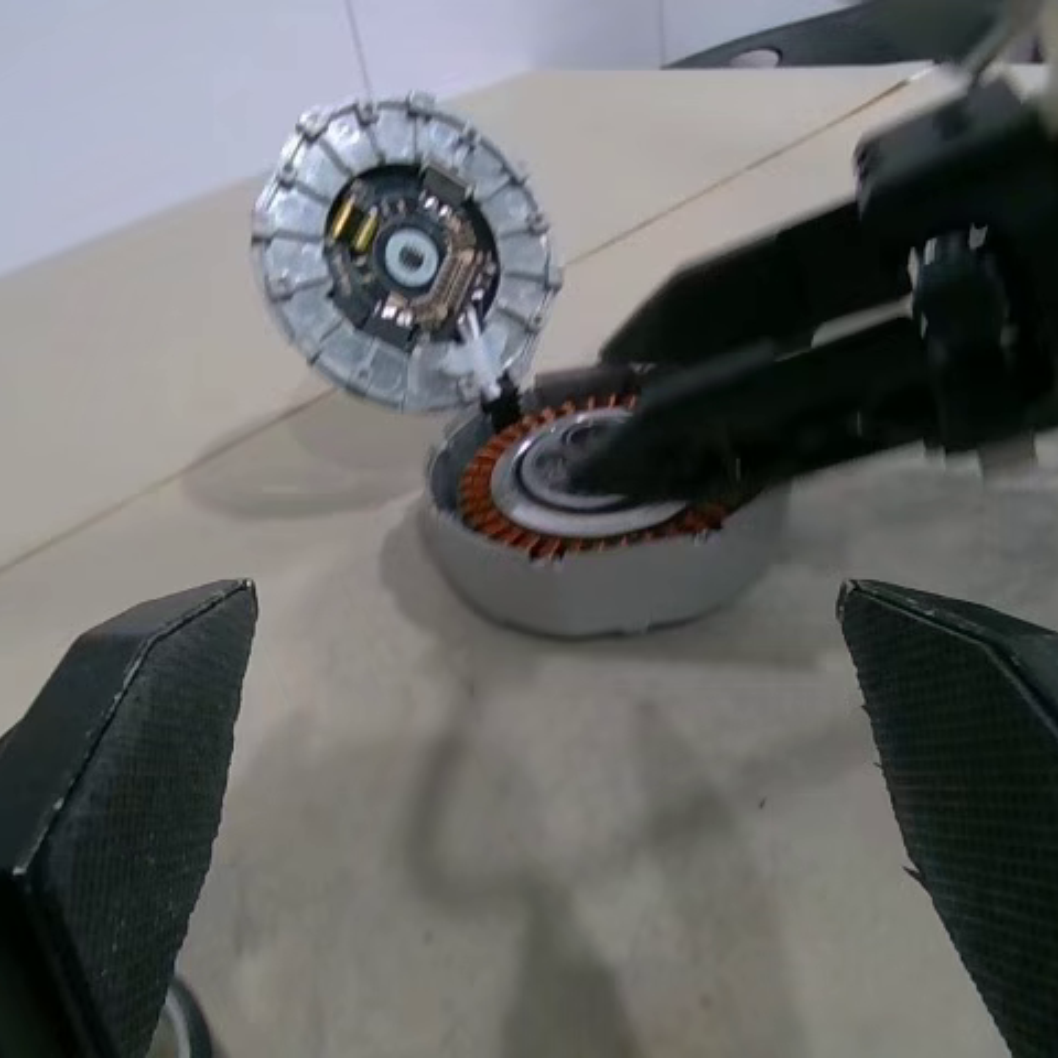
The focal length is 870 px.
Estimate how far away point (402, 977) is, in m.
0.159
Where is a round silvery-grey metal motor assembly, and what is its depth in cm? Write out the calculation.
Pixel: (402, 252)
Endpoints: (292, 137), (683, 620)
Apparent size = √((683 - 292)² + (620 - 137)²) = 621 px
True size ≈ 14.5 cm
Depth = focal length · true size / apparent size = 870 · 14.5 / 621 = 20.3 cm
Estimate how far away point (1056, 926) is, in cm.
6.6
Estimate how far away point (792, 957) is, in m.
0.150
